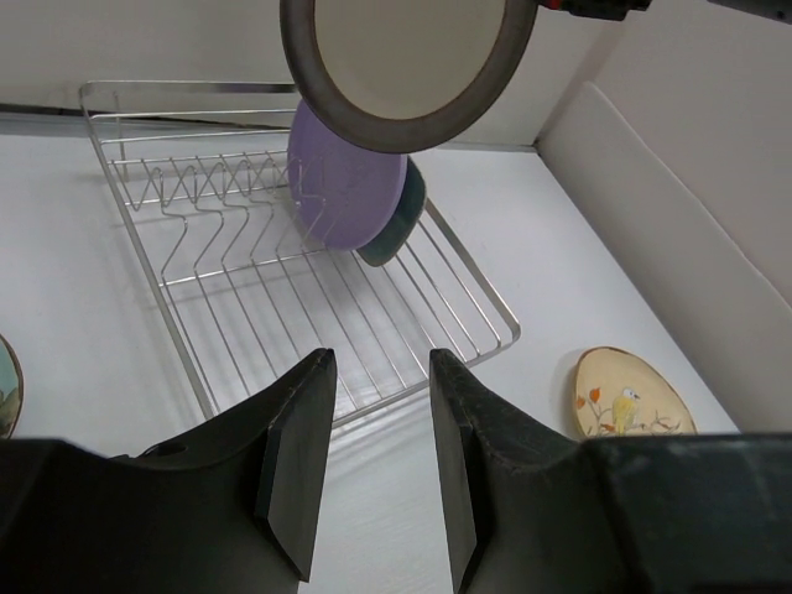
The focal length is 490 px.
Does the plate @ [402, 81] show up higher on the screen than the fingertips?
Yes.
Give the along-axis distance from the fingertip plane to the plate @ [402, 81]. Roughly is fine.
About 12 in along the axis.
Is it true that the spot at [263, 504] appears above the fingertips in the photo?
No.
